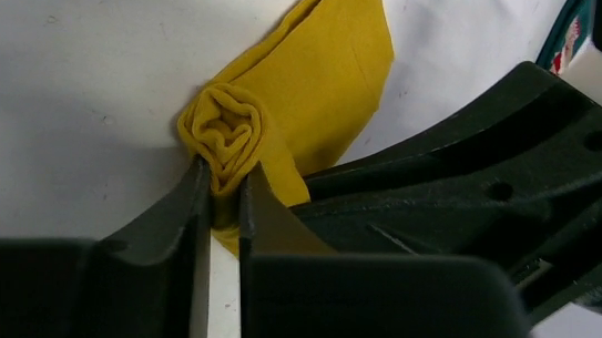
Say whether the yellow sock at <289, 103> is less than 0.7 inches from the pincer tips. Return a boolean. False
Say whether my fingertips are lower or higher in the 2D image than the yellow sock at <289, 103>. Lower
